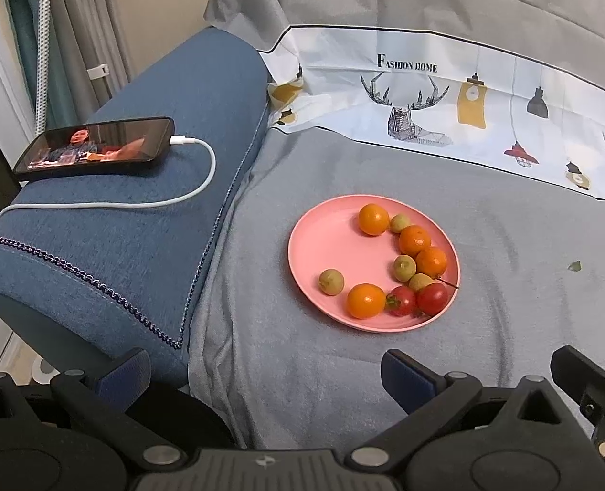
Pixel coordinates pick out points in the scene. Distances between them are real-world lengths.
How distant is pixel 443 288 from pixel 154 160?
11.95 inches

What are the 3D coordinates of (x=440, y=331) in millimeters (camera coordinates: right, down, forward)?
(150, 90, 355)

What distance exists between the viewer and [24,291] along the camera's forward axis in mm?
193

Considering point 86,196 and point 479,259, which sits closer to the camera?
point 86,196

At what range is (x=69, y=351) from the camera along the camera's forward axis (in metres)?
0.23

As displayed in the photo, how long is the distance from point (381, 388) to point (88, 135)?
0.38 metres

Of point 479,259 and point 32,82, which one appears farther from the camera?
point 32,82

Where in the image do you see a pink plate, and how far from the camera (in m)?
[324,243], 0.427 m

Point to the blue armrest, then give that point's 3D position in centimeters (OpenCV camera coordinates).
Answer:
(124, 243), at (-13.8, -0.3, 25.2)

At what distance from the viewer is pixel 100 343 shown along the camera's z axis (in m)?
0.21

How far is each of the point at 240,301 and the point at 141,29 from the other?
3.064 feet

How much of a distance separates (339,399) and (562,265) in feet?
1.25

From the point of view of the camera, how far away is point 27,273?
200mm

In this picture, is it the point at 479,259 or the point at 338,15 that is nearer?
the point at 479,259

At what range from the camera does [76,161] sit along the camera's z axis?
27.0cm

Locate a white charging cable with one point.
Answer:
(162, 200)

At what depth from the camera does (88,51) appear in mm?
624

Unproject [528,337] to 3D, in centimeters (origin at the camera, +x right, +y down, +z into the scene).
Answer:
(26.4, 10.0, 34.1)

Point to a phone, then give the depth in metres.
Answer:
(96, 147), 0.286 metres

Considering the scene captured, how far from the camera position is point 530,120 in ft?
2.05

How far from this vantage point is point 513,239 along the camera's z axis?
1.476ft
